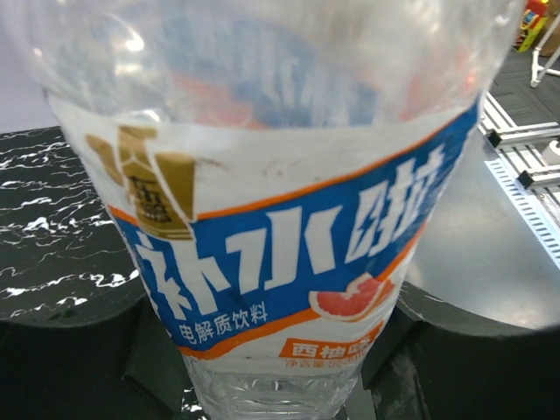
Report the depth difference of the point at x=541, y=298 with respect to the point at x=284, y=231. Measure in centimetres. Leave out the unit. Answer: 47.3
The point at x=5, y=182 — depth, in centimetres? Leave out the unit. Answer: 65.3
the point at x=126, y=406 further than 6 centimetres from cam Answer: yes
